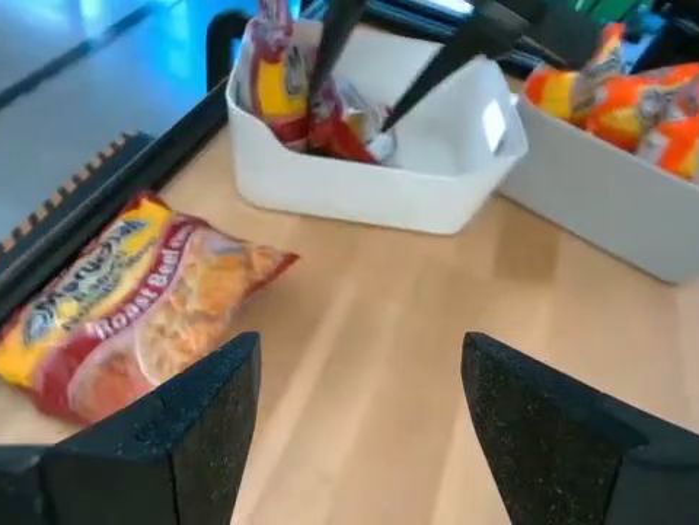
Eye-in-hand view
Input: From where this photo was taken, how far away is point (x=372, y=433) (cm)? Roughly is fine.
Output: It's about 26 centimetres away.
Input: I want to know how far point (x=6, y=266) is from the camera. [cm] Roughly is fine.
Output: I'd estimate 25 centimetres.
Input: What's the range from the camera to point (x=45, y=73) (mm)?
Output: I'd estimate 1734 millimetres.
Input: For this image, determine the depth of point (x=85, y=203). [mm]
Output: Roughly 288 millimetres.
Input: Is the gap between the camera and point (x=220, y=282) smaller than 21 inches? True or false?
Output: true
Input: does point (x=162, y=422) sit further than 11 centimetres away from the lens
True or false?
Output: false
